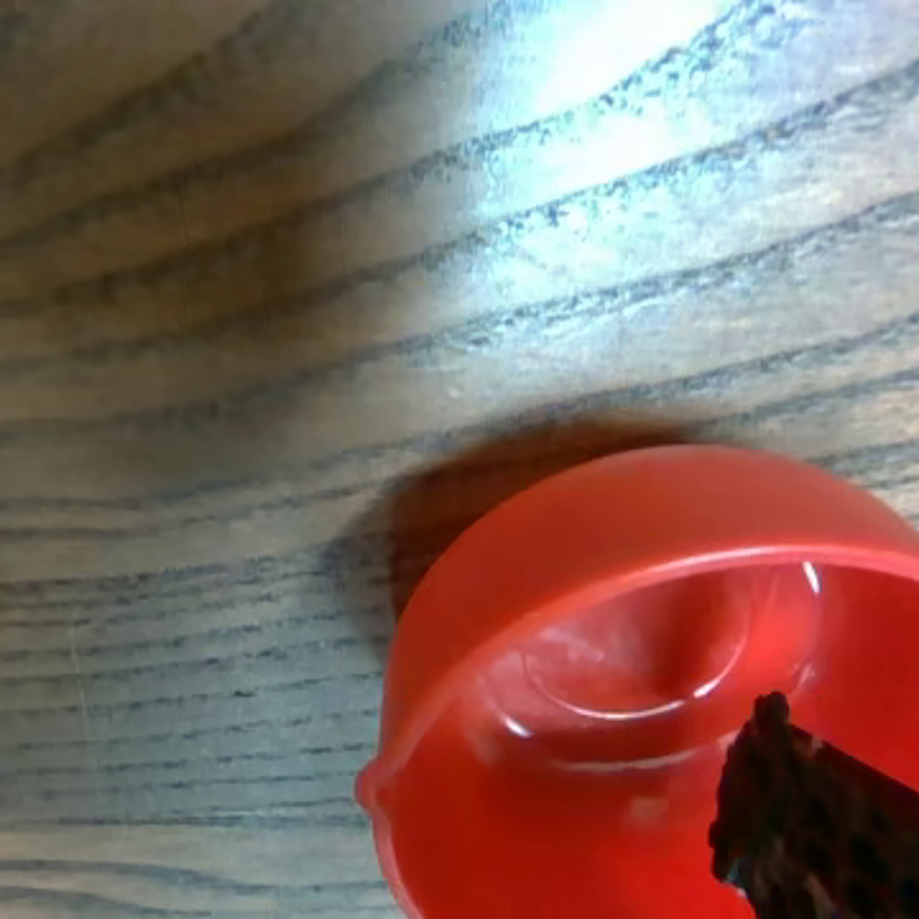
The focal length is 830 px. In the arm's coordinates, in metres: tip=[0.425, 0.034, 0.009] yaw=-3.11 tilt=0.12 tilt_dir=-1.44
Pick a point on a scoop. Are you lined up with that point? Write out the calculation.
Scoop: at (726, 677)
Where the gripper would land: (339, 677)
Offset right in the picture ≈ 0.050 m
Offset up in the picture ≈ 0.002 m
Picture right, in the arm's axes = (cos(yaw), sin(yaw)) = (cos(-3.11), sin(-3.11)) = (-1.000, -0.032)
Picture up, in the arm's axes = (-sin(yaw), cos(yaw)) = (0.032, -1.000)
Move = offset right × picture right + offset up × picture up = 0.050 × (-1.000, -0.032) + 0.002 × (0.032, -1.000) = (-0.050, -0.004) m
New position = tip + move = (0.425, 0.034) + (-0.050, -0.004) = (0.375, 0.030) m
Length of the move = √((-0.050)² + (-0.004)²) = 0.050 m
Lined up (within 0.02 m)? 0.050 ≥ 0.02, so no
